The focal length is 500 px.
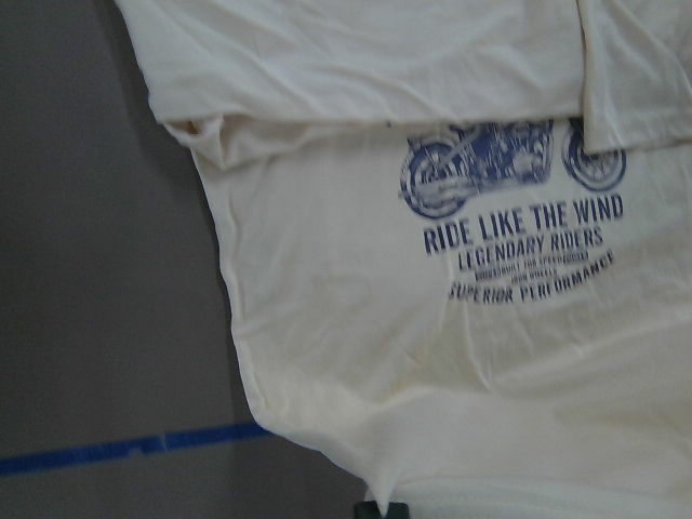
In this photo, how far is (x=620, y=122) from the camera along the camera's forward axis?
1.197 ft

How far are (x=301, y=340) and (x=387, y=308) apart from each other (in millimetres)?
61

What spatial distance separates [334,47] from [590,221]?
0.711 ft

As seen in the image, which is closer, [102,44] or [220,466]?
[102,44]

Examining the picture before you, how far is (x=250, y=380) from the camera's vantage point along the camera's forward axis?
317mm

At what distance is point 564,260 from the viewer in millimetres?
359

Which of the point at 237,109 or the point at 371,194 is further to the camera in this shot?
the point at 371,194

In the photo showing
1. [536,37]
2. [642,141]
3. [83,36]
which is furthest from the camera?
[642,141]

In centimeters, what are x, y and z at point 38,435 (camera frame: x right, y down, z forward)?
(-18.1, 10.1, 29.4)

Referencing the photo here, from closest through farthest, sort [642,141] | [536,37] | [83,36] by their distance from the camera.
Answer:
[83,36] < [536,37] < [642,141]

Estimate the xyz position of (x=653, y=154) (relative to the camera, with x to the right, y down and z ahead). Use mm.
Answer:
(228, -81, 373)

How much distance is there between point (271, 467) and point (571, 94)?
1.067 feet

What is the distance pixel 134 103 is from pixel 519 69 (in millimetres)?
248

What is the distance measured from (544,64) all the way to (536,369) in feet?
0.696

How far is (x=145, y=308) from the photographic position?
30.3cm

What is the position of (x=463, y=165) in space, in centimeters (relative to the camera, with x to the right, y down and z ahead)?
(7.9, -6.5, 33.9)

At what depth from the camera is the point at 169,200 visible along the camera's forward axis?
0.996ft

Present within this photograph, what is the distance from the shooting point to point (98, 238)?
0.296 meters

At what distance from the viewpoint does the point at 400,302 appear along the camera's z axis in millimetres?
337

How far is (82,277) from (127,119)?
0.317 ft

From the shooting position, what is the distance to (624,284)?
37.1 centimetres

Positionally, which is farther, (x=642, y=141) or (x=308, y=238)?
(x=642, y=141)

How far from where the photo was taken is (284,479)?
1.062 feet
